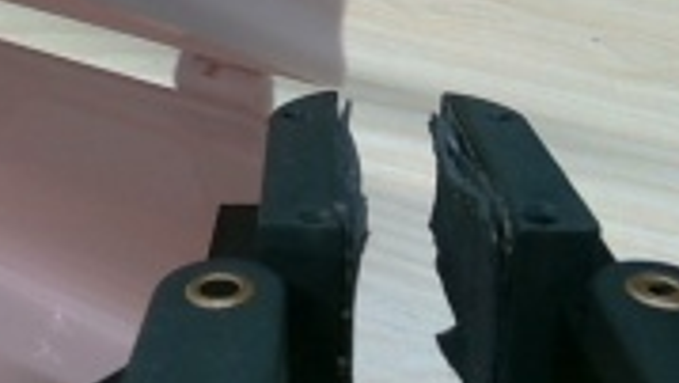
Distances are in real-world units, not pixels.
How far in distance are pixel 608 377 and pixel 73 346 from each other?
0.784ft

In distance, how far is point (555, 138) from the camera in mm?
313

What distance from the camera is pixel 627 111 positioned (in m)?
0.316

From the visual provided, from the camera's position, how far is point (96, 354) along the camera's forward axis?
0.274 meters

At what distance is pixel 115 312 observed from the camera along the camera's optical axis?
0.918 feet

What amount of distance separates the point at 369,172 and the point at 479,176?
22.5cm

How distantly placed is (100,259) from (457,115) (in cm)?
19.4

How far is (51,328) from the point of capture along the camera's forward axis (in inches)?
11.10

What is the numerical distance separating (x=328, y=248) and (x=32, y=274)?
0.241 metres

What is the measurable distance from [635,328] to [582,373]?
0.012 meters

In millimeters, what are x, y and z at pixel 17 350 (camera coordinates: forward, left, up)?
(278, 108, -53)

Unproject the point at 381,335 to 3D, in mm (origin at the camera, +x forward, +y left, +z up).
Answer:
(270, -13, -45)

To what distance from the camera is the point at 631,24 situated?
0.346 m

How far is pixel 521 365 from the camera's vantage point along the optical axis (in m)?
0.080

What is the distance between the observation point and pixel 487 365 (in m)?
0.083

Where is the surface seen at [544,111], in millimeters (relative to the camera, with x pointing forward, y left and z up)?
(321, -79, 31)

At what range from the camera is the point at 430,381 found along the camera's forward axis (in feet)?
0.852
